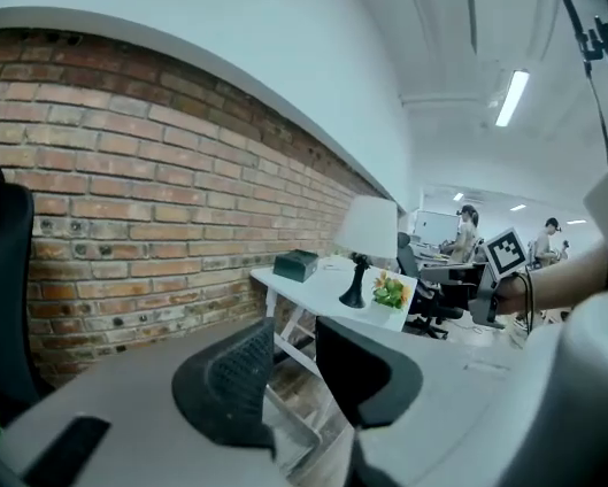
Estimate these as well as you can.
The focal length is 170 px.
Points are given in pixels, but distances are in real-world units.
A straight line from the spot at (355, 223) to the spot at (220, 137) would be 0.55 m long.
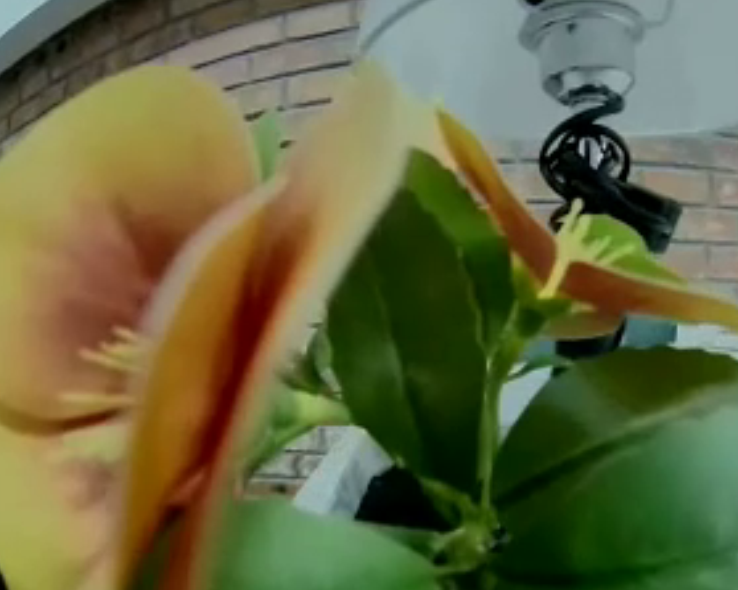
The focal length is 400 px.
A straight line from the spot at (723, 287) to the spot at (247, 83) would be 0.86 m long.
